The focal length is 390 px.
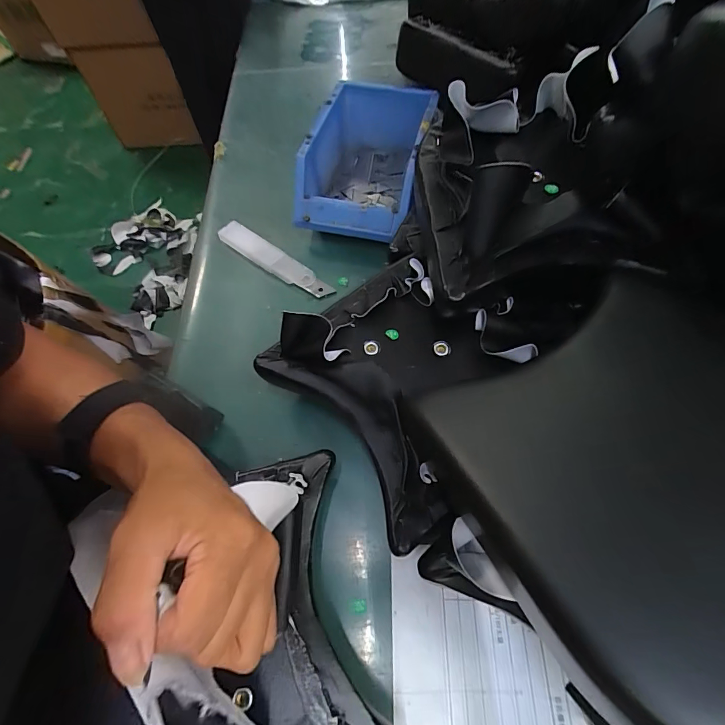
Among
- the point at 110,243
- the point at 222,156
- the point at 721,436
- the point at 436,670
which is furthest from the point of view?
the point at 110,243

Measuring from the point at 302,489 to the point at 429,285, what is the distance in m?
0.181

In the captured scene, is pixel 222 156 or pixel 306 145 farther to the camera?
pixel 222 156

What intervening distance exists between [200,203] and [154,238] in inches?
8.48

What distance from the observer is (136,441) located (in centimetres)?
23.5

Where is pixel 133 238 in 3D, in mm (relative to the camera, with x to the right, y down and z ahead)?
(-820, -445, 1412)

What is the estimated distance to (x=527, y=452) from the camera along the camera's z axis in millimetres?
219

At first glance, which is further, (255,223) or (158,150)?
(158,150)

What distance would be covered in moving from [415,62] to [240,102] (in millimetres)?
255

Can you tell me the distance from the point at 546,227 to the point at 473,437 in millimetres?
153

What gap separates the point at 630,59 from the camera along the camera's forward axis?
0.751 feet

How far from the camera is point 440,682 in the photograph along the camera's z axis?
24.9cm

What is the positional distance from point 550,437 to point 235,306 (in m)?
0.321

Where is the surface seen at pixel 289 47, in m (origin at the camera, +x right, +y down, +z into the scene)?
(-0.114, -0.491, 0.614)

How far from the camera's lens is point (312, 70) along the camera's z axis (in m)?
0.591

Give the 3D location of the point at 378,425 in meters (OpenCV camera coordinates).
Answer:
(0.011, 0.043, 0.272)

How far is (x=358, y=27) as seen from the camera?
0.642m

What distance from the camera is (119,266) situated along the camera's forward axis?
1.386 meters

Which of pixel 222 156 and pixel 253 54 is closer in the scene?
pixel 222 156

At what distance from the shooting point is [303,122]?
52.6 cm

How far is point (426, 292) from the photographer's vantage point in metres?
0.315

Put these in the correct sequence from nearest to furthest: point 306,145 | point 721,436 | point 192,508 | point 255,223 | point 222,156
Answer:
point 192,508, point 721,436, point 306,145, point 255,223, point 222,156

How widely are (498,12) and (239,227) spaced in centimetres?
35.5
